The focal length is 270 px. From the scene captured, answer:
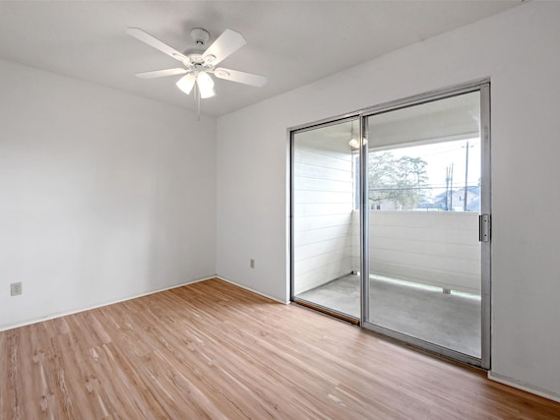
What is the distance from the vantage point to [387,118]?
8.36ft

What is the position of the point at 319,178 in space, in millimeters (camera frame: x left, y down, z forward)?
(-498, -406, 3456)

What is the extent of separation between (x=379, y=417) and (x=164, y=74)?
9.14 feet

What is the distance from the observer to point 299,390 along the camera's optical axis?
1.79 metres

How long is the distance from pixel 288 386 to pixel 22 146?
325 cm

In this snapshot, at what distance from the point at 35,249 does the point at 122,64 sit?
2.04 m

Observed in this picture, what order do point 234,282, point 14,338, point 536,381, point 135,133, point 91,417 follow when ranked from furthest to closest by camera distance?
point 234,282 → point 135,133 → point 14,338 → point 536,381 → point 91,417

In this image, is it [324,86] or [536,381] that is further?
[324,86]

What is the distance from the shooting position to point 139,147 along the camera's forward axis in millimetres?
3355

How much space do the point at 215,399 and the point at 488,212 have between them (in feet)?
7.46

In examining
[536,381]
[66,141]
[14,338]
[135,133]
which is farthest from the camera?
[135,133]

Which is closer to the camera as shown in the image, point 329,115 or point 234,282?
point 329,115

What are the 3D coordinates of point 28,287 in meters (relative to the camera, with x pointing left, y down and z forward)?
(2.52, 0.78, 2.58)

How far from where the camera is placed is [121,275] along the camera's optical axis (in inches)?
127

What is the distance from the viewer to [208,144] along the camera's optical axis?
4129 millimetres

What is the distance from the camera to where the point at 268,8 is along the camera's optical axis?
72.6 inches

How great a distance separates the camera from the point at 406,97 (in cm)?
234

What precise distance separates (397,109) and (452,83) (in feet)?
1.49

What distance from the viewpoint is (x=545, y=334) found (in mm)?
1774

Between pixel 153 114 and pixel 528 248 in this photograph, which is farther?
pixel 153 114

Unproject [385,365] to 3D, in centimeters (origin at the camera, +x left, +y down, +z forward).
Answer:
(-80, 118, 206)

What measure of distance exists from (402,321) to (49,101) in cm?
411

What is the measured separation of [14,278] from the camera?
2506 mm
